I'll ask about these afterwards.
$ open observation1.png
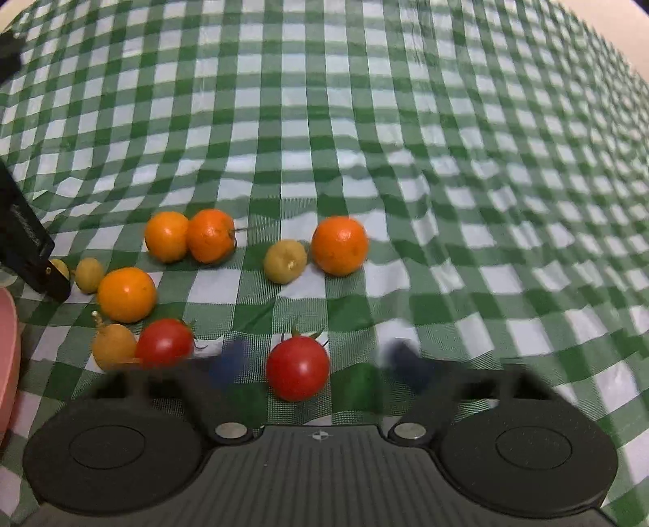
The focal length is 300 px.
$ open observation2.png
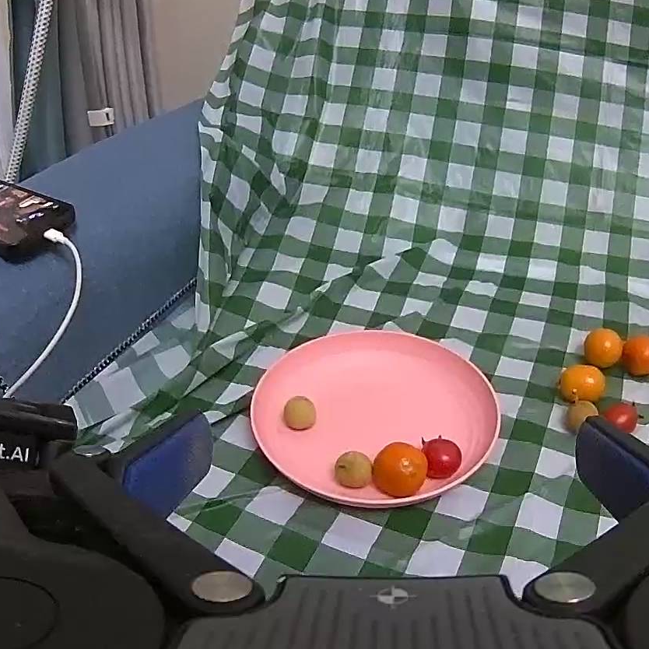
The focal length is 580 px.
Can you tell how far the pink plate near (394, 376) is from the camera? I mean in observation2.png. 0.510 metres.
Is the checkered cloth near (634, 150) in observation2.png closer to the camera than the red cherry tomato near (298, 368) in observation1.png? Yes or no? No.
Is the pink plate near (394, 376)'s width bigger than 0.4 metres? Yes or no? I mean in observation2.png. No.
